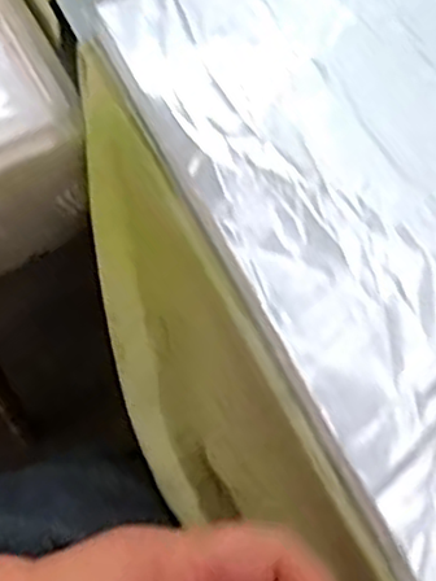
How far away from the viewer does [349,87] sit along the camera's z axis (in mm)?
406

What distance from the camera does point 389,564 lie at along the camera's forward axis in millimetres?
348

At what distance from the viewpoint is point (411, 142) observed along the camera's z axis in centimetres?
39.7

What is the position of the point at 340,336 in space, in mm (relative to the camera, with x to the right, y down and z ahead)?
(54, 19, 358)

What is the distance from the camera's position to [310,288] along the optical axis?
367 mm

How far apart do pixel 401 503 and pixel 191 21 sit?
0.253m

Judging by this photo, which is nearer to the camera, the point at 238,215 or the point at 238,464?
the point at 238,215

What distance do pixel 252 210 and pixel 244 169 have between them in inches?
0.87

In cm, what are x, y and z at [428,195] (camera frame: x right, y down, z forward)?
(10.3, -4.7, 38.5)

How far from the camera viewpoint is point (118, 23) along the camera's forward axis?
399 mm

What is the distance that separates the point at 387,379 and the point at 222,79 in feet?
0.554

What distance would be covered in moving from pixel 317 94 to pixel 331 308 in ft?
0.387

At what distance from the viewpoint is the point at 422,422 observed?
349mm

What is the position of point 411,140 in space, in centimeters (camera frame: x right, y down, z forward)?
(9.9, -7.6, 39.7)

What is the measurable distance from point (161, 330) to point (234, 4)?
0.178 metres

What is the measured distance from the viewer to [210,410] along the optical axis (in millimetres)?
431

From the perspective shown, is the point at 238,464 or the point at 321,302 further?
the point at 238,464

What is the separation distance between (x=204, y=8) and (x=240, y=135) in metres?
0.080

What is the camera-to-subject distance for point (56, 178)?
493 mm

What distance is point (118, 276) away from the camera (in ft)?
1.396

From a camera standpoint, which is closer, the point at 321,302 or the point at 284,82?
the point at 321,302
